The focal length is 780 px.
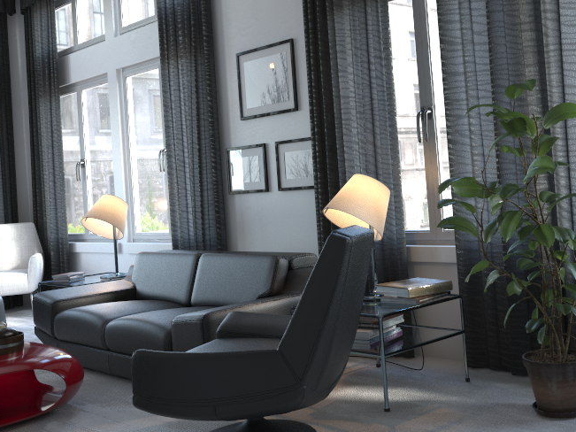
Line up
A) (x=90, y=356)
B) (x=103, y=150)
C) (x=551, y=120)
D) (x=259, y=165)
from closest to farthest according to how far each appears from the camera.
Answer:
(x=551, y=120)
(x=90, y=356)
(x=259, y=165)
(x=103, y=150)

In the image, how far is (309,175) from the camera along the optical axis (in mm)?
4941

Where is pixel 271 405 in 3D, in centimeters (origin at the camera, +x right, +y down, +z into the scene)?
(-6, 64, 275)

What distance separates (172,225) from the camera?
5980 millimetres

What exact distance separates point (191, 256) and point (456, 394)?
1.91m

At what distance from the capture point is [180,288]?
15.8ft

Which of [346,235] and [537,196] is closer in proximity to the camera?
[346,235]

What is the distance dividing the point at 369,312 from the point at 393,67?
160 cm

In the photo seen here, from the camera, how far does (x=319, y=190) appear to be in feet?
15.4

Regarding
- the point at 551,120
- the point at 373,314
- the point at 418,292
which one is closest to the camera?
the point at 551,120

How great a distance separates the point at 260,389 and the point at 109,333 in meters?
1.78

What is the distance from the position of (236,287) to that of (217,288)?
18 centimetres

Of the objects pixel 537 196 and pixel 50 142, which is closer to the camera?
pixel 537 196

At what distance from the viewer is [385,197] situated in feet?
12.5

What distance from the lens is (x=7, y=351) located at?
12.4ft

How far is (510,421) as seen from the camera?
10.2 feet

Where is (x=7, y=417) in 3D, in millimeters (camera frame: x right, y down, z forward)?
(-1294, 925, 3789)

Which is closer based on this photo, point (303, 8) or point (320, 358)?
point (320, 358)

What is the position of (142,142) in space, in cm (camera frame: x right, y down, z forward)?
(-120, -62, 655)

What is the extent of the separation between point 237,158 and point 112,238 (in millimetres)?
1178

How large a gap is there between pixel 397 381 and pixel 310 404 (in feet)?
3.59

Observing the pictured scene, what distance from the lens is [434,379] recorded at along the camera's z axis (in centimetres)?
385

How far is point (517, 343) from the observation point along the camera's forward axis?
3755 mm
